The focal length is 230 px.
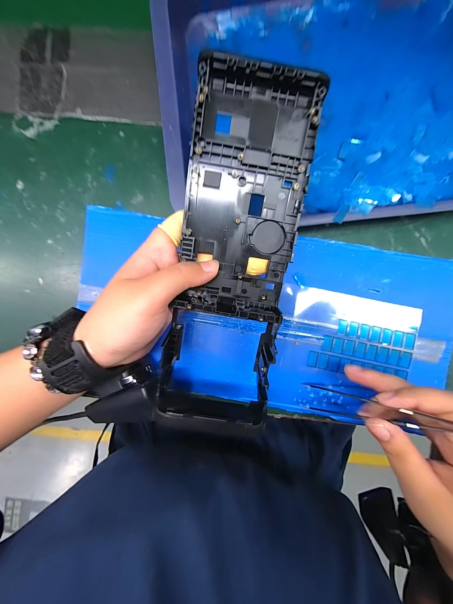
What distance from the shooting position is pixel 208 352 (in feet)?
0.689

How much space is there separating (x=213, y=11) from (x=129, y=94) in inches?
4.00

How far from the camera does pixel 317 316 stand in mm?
202

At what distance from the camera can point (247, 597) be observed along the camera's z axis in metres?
0.126

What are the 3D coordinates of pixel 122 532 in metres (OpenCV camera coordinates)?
(-0.056, 0.125, 0.126)

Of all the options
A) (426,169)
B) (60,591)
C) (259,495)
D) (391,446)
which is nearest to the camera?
(60,591)

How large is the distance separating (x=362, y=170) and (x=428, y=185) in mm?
58

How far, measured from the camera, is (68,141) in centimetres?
21.4

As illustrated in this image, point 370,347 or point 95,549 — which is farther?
point 370,347

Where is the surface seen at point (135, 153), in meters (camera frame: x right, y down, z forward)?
(-0.083, -0.136, 0.213)

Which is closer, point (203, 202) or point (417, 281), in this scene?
point (203, 202)

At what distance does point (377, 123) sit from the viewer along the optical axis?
0.647ft

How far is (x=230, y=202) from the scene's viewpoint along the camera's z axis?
15.2 centimetres

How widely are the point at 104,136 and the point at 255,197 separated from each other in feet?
0.552

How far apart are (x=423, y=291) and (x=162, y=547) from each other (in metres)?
0.257

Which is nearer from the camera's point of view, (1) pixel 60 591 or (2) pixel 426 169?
(1) pixel 60 591

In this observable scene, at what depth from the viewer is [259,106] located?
0.139m

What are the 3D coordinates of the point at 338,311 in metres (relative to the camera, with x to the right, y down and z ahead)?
(0.096, 0.008, 0.200)

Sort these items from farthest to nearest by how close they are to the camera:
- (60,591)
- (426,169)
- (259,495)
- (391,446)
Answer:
(426,169)
(259,495)
(391,446)
(60,591)

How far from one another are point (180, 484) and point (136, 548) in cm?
3.8

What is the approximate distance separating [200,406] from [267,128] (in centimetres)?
21.7

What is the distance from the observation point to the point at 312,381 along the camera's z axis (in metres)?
0.204

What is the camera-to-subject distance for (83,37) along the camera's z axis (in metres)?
0.214
